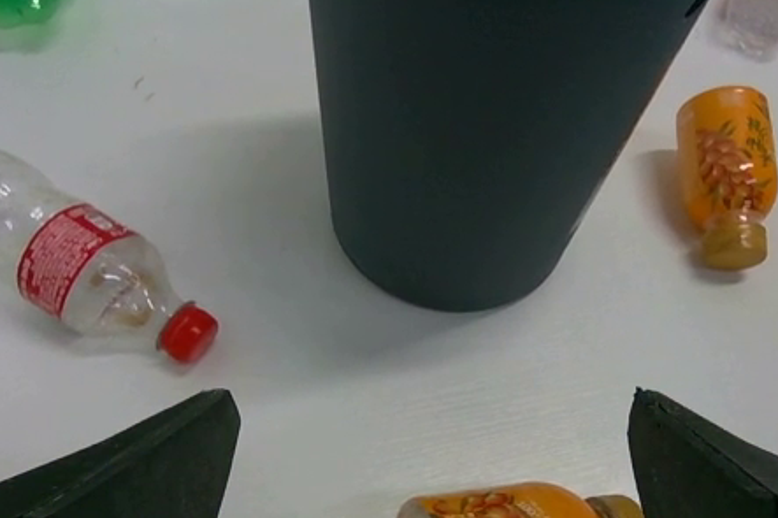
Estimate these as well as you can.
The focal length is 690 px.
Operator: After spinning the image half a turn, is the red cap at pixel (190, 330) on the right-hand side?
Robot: yes
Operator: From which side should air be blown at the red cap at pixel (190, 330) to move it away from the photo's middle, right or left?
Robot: right
